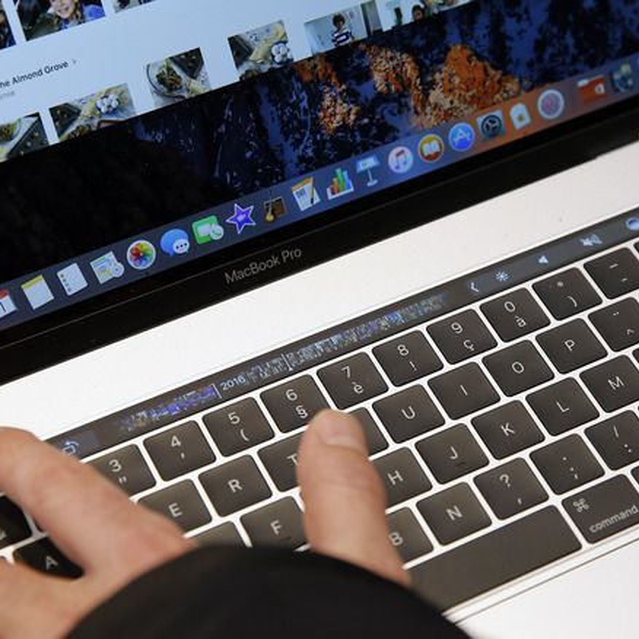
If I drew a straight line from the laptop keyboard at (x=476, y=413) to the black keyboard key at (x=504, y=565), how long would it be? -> 47 millimeters
